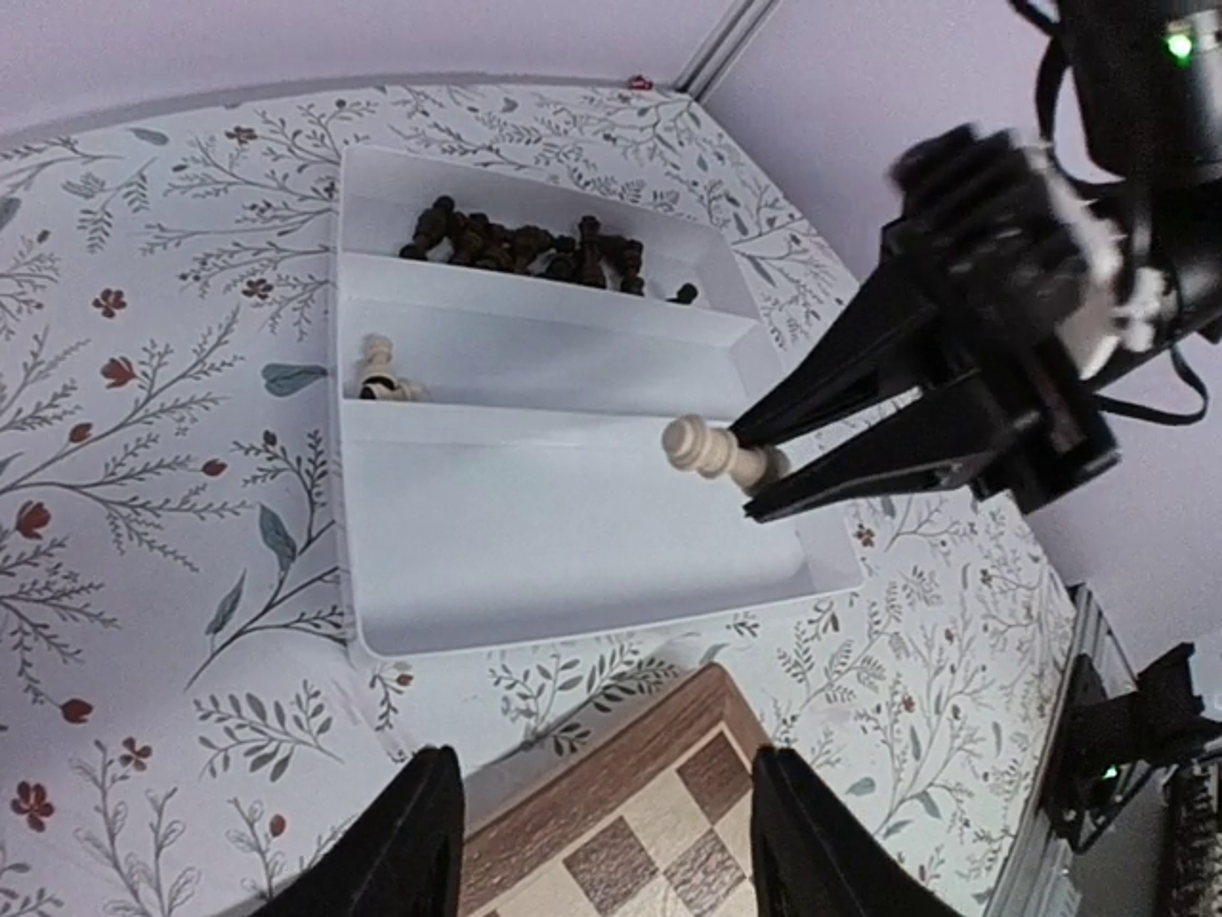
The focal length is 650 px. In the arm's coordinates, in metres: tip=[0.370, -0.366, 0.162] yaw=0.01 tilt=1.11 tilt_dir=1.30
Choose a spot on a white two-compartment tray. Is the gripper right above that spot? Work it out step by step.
White two-compartment tray: at (516, 507)
Spot straight below the gripper: (404, 799)
Gap right in the image ≈ 0.036 m
Gap up in the image ≈ 0.132 m
Image right, in the arm's axes = (cos(yaw), sin(yaw)) = (cos(0.01), sin(0.01)) = (1.000, 0.010)
Image up, in the arm's axes = (-sin(yaw), cos(yaw)) = (-0.010, 1.000)
Move = gap right × image right + gap up × image up = 0.036 × (1.000, 0.010) + 0.132 × (-0.010, 1.000) = (0.035, 0.132) m
Target = tip + move = (0.370, -0.366) + (0.035, 0.132) = (0.405, -0.234) m
Length of the move = √(0.035² + 0.132²) = 0.137 m
Lined up (within 0.02 m)? 0.137 ≥ 0.02, so no
